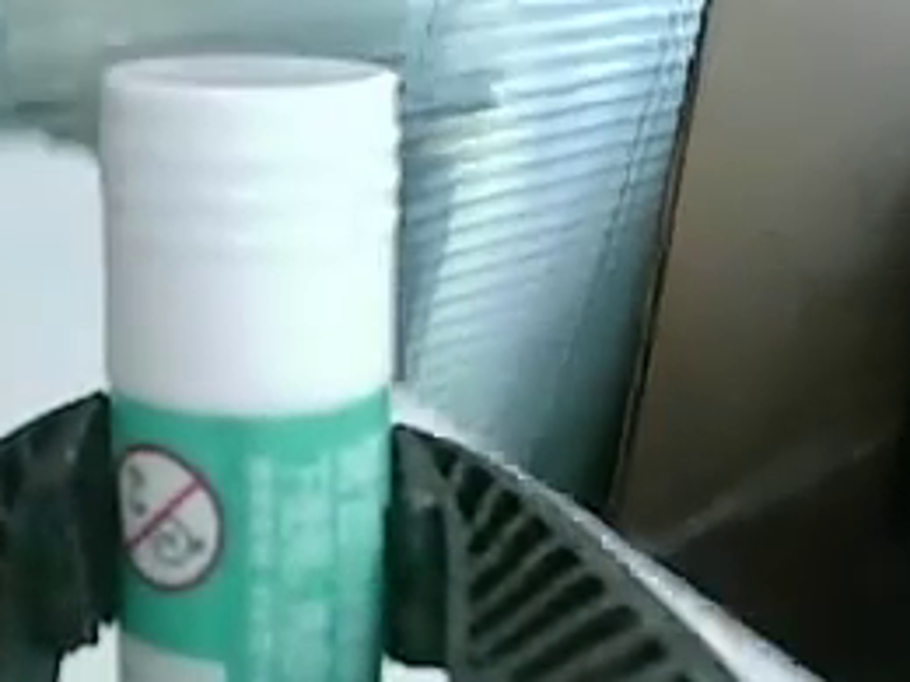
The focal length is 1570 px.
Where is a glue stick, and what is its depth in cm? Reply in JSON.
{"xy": [250, 568], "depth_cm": 12.6}
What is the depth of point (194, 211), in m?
0.12
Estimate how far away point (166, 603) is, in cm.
12.8
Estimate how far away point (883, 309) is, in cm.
147.9
